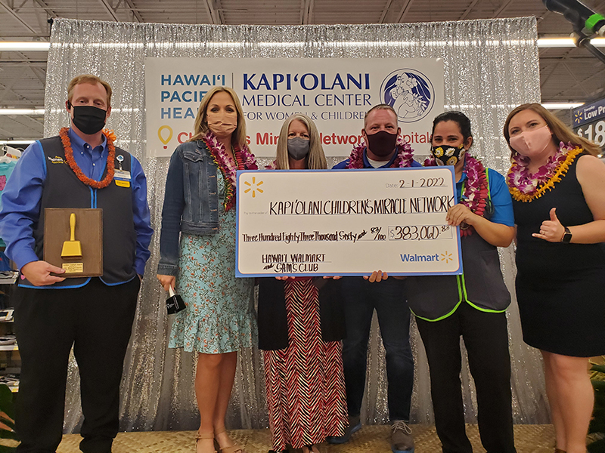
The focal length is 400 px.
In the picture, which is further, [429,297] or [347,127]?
[347,127]

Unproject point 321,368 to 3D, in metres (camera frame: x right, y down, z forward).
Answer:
(0.09, 0.68, 1.90)

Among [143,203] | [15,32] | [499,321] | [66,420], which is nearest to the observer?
[499,321]

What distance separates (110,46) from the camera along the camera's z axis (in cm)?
276

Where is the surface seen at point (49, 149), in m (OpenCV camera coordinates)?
(-1.12, -0.34, 1.77)

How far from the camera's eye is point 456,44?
9.33 feet

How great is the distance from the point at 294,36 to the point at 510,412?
2.58 m

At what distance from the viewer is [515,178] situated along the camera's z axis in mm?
1863

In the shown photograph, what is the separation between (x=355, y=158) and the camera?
6.82 ft

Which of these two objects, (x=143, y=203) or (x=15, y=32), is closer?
(x=143, y=203)

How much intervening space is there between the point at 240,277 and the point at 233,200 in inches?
15.2

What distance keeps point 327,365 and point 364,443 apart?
689 mm

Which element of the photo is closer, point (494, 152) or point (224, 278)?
point (224, 278)

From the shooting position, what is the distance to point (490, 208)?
1728 millimetres

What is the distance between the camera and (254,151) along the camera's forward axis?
8.88 feet

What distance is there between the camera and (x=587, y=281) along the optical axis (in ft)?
5.53

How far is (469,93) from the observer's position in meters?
2.83

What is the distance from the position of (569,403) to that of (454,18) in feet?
22.3

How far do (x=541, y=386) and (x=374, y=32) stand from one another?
266 cm

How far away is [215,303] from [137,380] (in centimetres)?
117

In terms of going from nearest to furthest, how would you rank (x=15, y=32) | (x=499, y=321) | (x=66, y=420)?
1. (x=499, y=321)
2. (x=66, y=420)
3. (x=15, y=32)

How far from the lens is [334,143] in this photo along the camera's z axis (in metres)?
2.73

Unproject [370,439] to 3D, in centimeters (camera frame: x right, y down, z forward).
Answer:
(40, 123, 231)
